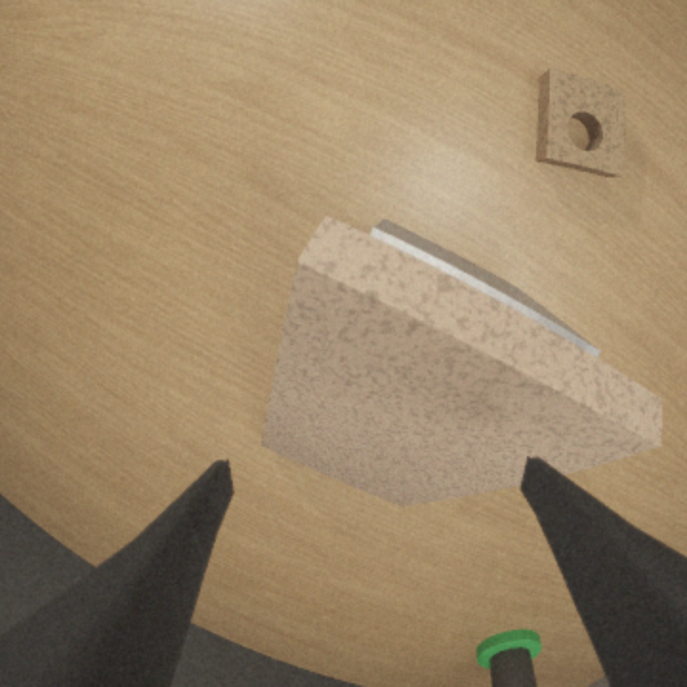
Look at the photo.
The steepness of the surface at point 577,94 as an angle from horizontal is 0°.
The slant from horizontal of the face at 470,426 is 41°.
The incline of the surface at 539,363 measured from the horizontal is 48°.
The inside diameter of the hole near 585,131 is 1 in.
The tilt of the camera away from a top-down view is 21°.
